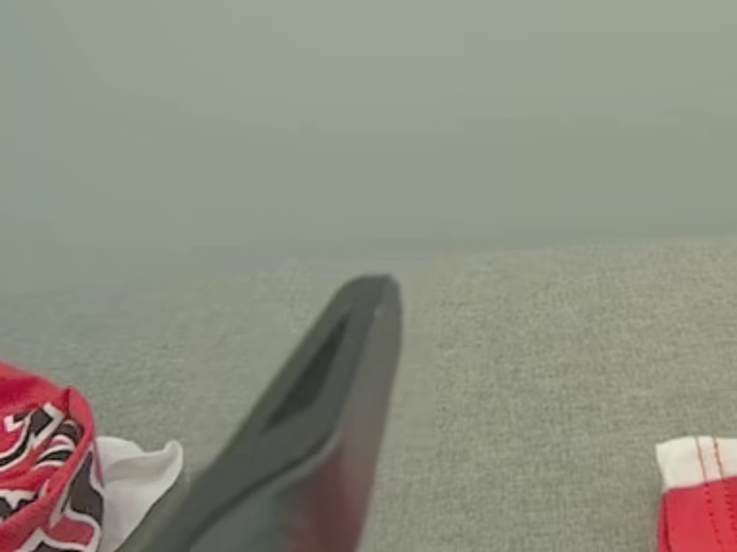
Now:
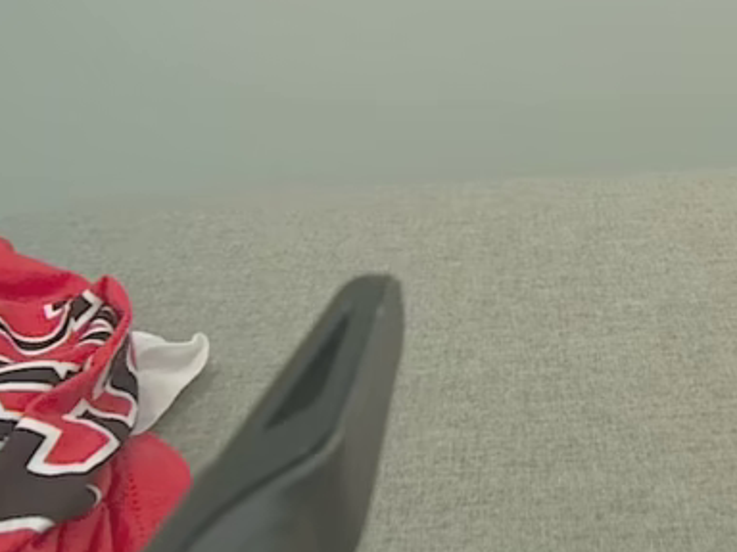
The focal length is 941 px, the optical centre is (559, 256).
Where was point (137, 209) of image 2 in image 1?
[119, 294]
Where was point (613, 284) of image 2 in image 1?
[618, 372]
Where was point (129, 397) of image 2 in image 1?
[91, 521]
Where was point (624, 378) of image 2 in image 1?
[632, 481]
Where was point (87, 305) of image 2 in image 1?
[48, 419]
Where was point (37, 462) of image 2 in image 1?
out of view
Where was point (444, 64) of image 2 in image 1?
[442, 126]
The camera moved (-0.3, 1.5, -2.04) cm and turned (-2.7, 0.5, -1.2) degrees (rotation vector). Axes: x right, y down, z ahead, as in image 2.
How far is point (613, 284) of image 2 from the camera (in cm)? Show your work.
In image 1: (618, 372)
Lens distortion: small
Without the rotation = (618, 372) rotated by (2.7, -0.5, 1.2) degrees = (608, 328)
Shift in y = 328 − 284 = 44 px
Pixels from centre = 328 − 256 = 72 px
Depth = (focal length × move down − pixels from centre × move ahead) ÷ shift = (941 × 1.5 − 72 × (-2.04)) ÷ 44 = (1411.5 − (-146.88)) ÷ 44 = 1558.38 ÷ 44 = 35.4 cm
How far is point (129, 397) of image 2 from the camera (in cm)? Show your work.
In image 1: (91, 521)
Lens distortion: small
Without the rotation = (91, 521) rotated by (2.7, -0.5, 1.2) degrees = (81, 465)
Shift in y = 465 − 397 = 68 px
Pixels from centre = 465 − 256 = 209 px
Depth = (focal length × move down − pixels from centre × move ahead) ÷ shift = (941 × 1.5 − 209 × (-2.04)) ÷ 68 = (1411.5 − (-426.36)) ÷ 68 = 1837.86 ÷ 68 = 27.0 cm
